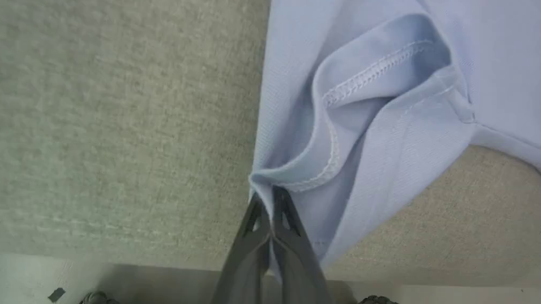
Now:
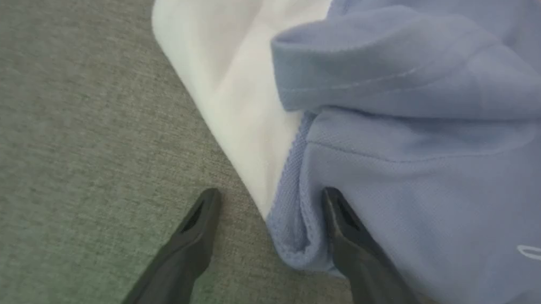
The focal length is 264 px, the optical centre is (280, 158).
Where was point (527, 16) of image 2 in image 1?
out of view
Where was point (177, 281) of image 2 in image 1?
on the gripper
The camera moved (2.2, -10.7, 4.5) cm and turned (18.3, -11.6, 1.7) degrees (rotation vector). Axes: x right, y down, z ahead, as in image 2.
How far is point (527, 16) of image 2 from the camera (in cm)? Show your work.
Same point in image 1: out of view, so can't triangulate
Depth by eye ≈ 17.9 cm
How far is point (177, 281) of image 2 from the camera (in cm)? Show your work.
Same point in image 1: it moves with the camera, so can't triangulate
Depth by eye ≈ 6.5 cm
